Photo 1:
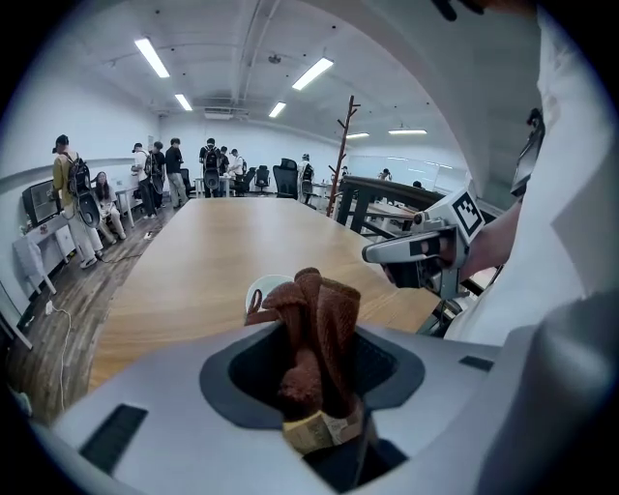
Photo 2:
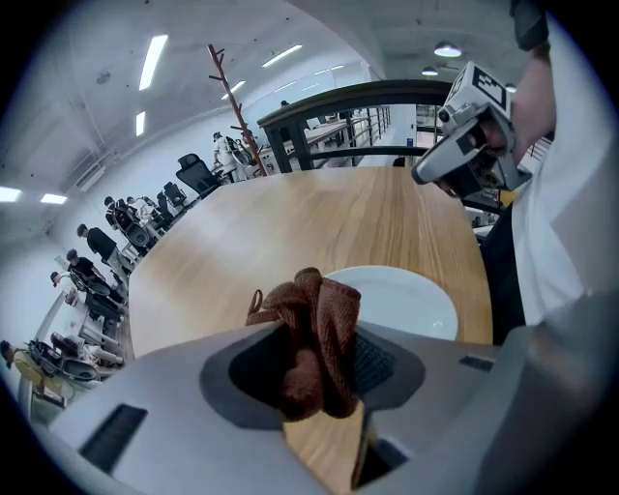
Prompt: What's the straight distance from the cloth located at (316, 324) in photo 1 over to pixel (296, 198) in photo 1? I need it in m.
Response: Approx. 2.35 metres.

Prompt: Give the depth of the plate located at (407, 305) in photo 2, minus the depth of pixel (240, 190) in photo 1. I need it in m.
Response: -3.61 metres.

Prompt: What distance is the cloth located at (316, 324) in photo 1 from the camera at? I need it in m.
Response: Approx. 0.09 metres.

